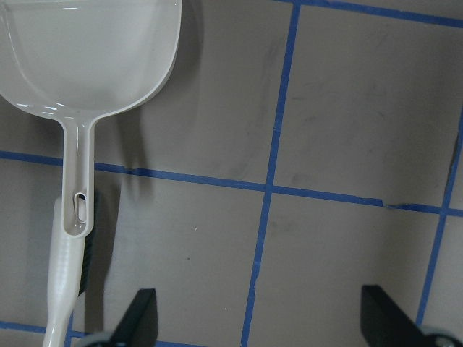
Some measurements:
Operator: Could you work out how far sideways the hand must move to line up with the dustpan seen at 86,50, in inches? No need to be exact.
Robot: 8 in to the left, approximately.
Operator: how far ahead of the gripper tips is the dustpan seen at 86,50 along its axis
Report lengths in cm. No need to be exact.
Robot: Still 27 cm.
